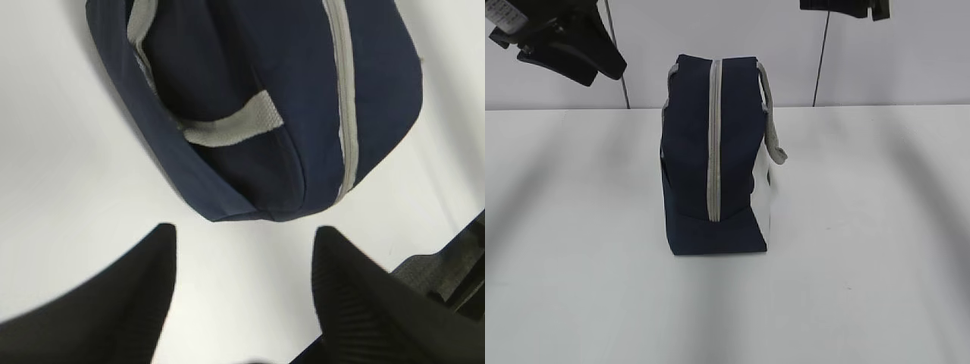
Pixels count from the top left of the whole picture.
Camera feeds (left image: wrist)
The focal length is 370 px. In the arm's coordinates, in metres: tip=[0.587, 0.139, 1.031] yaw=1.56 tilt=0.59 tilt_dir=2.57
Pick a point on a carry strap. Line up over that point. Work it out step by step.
Carry strap: at (228, 129)
Where the gripper would land: (154, 232)
Error right in the picture ≈ 0.027 m
Error up in the picture ≈ 0.072 m
Picture right, in the arm's axes = (cos(yaw), sin(yaw)) = (cos(1.56), sin(1.56)) = (0.011, 1.000)
Picture up, in the arm's axes = (-sin(yaw), cos(yaw)) = (-1.000, 0.011)
Move = error right × picture right + error up × picture up = 0.027 × (0.011, 1.000) + 0.072 × (-1.000, 0.011) = (-0.072, 0.028) m
New position = tip + move = (0.587, 0.139) + (-0.072, 0.028) = (0.515, 0.167) m
Distance to move = √((-0.072)² + 0.028²) = 0.077 m
Lined up to begin with (within 0.02 m)? 0.077 ≥ 0.02, so no
